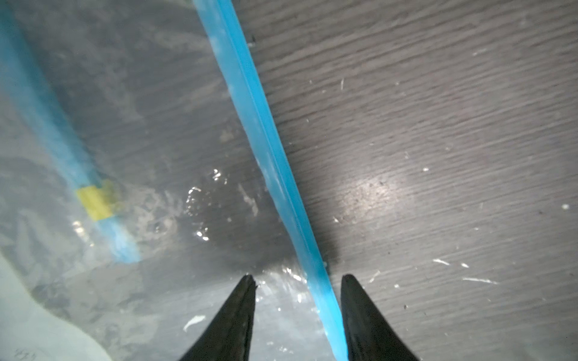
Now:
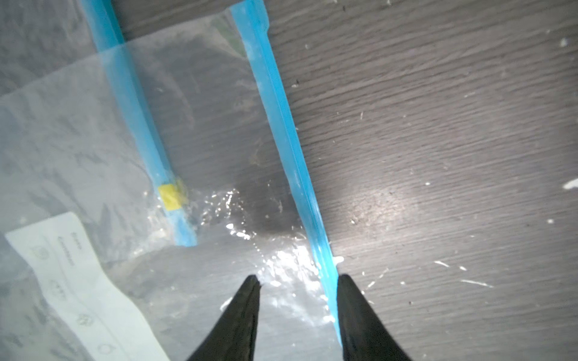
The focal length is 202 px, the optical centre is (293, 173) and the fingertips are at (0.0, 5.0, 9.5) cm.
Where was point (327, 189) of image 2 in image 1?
[302, 182]
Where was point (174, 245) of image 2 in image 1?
[114, 260]
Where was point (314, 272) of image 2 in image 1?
[302, 282]
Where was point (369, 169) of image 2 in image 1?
[354, 155]
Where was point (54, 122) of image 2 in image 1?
out of view
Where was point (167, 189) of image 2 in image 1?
[90, 193]
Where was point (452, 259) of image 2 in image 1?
[453, 256]
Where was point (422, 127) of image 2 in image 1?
[419, 97]
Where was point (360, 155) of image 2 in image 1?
[342, 137]
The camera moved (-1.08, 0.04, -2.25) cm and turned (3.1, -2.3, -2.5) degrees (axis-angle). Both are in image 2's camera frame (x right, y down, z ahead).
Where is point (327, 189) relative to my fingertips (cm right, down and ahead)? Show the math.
In image 1: (302, 182)
Lens distortion: small
Without the rotation = (302, 182) rotated by (-3.1, 2.3, 2.5) degrees = (310, 194)
Disparity in x = 310 - 327 = -17 px
Pixels from centre = 310 - 293 = 17 px
Depth = (focal length * move right - pixels from centre * move ahead) / disparity = (202 * (-1.08) - 17 * (-2.25)) / (-17) = (-218.16 - (-38.25)) / (-17) = -179.91 / (-17) = 10.6 cm
Right of the camera = (x - centre x) * depth / focal length = (327 - 293) * 10.6 / 202 = 1.8 cm
Down from the camera = (y - centre y) * depth / focal length = (189 - 173) * 10.6 / 202 = 0.8 cm
From the fingertips = (right, down, depth) - fingertips = (1.8, 0.8, 10.6) - (0.0, 5.0, 9.5) = (1.8, -4.2, 1.1) cm
Would the fingertips close on that exact spot? no
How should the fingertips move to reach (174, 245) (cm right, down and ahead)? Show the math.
In image 1: (114, 260)
Lens distortion: small
Without the rotation = (114, 260) rotated by (-3.1, 2.3, 2.5) degrees = (120, 262)
Disparity in x = 120 - 174 = -54 px
Pixels from centre = 120 - 293 = -173 px
Depth = (focal length * move right - pixels from centre * move ahead) / disparity = (202 * (-1.08) - (-173) * (-2.25)) / (-54) = (-218.16 - 389.25) / (-54) = -607.41 / (-54) = 11.2 cm
Right of the camera ~ -6.7 cm
Down from the camera ~ 3.7 cm
From the fingertips = (right, down, depth) - fingertips = (-6.7, 3.7, 11.2) - (0.0, 5.0, 9.5) = (-6.7, -1.3, 1.7) cm
Would the fingertips close on that exact spot? no
